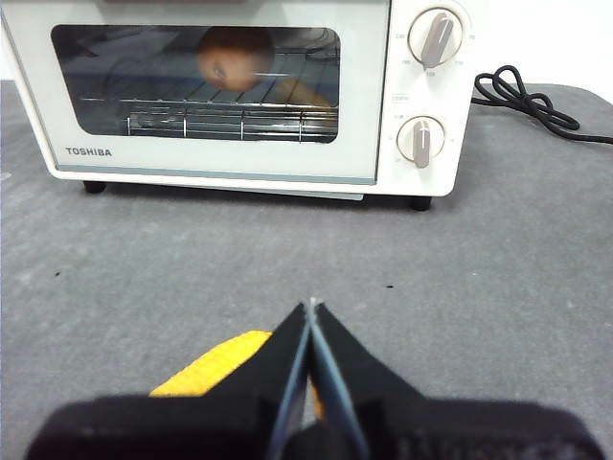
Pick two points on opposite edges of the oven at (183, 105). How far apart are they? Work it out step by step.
Actual size ≈ 35.9 cm
Opposite edges: (24, 105), (469, 105)
Apparent size = 469 − 24 = 445 px
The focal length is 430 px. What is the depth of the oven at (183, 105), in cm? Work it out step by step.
Depth = focal length × actual size ÷ apparent size = 430 × 35.9 ÷ 445 = 34.7 cm
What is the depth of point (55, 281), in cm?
31.7
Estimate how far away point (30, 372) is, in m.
0.250
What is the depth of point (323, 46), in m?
0.313
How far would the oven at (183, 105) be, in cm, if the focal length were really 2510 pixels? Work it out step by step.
Depth = focal length × actual size ÷ apparent size = 2510 × 35.9 ÷ 445 = 202.5 cm
